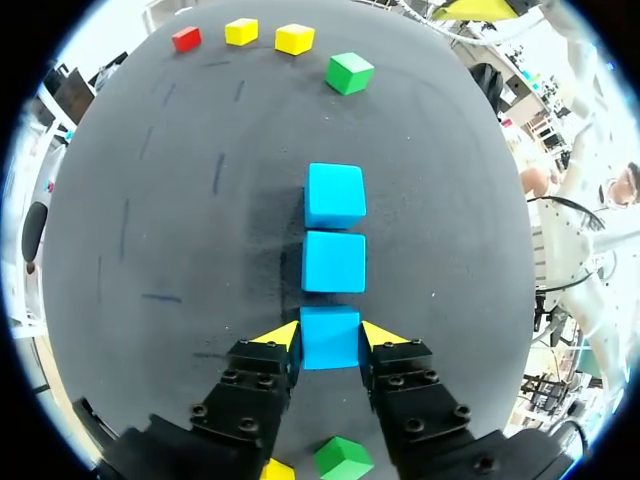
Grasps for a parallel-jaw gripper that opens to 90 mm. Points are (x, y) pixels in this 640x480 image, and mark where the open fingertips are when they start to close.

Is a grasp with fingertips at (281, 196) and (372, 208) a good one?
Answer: Yes

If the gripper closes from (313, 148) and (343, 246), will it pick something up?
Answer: No

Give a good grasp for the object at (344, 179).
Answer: [[284, 202], [368, 206]]

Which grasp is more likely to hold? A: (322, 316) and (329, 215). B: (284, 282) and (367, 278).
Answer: B

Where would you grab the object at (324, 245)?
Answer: [[281, 263], [369, 266]]

